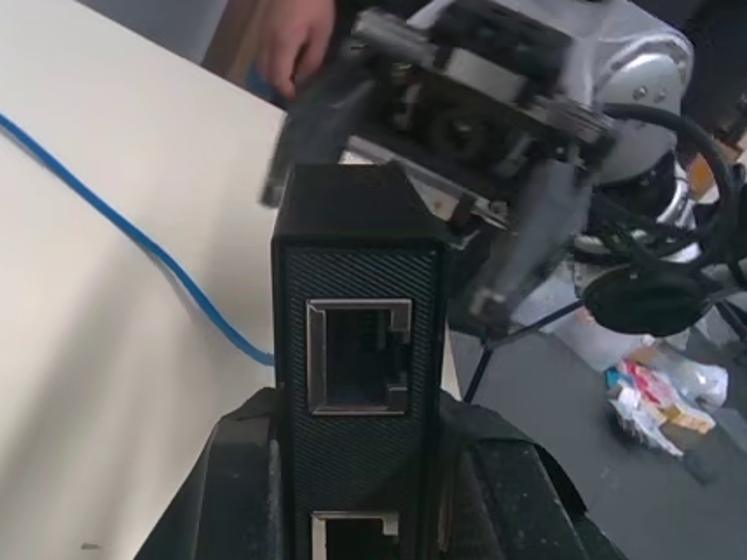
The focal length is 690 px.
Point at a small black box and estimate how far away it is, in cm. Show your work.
Location: (358, 248)
Edge pixels: (281, 399), (437, 399)
Size in the image = 437 - 281 = 156 px
Physical size ≈ 1.9 cm
Depth = focal length × physical size / size in the image = 690 × 1.9 / 156 = 8.4 cm
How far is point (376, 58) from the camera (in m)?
0.171
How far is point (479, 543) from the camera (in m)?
0.069
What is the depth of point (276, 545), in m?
0.066
